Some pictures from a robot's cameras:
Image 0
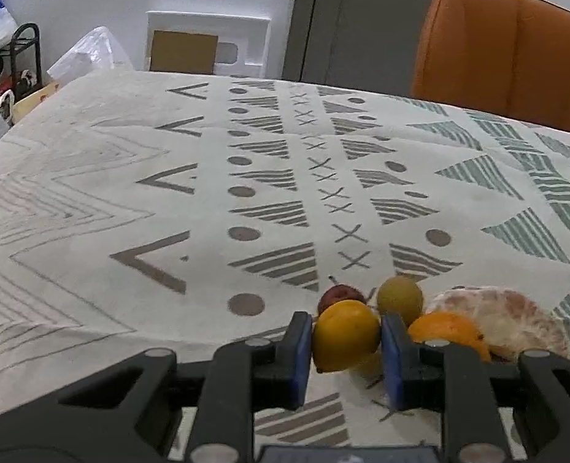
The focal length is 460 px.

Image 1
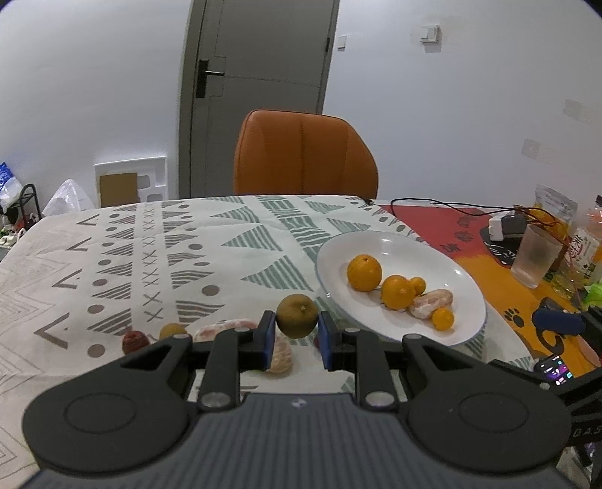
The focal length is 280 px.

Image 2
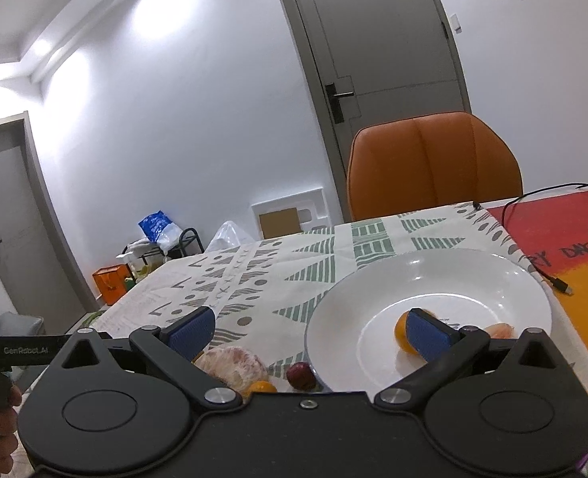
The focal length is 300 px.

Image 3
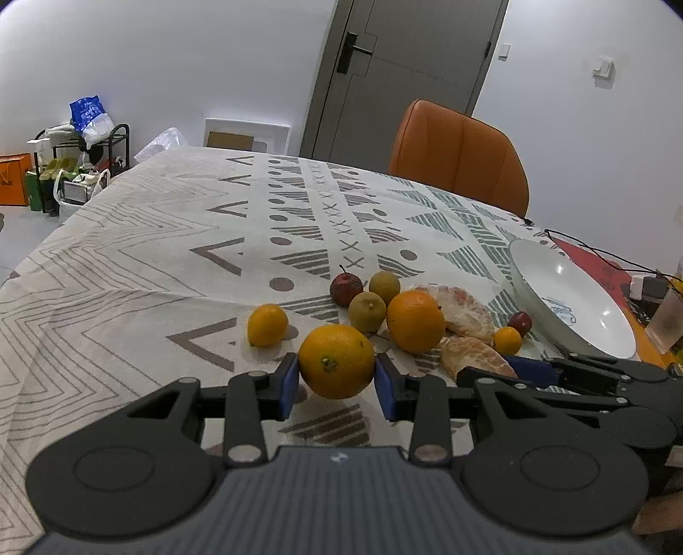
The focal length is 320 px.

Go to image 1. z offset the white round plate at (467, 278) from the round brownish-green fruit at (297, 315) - 17.2 centimetres
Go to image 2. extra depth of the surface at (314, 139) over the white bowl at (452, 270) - 138.7 centimetres
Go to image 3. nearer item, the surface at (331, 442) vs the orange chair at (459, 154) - The surface at (331, 442)
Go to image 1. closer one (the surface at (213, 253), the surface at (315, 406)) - The surface at (315, 406)
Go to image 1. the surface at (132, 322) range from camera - 22.5 centimetres
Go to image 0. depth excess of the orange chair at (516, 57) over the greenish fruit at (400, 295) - 51.0 centimetres
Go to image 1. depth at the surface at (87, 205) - 124.3 centimetres
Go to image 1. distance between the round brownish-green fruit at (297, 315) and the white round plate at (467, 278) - 27.8 centimetres
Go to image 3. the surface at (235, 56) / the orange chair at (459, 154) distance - 124.8 centimetres
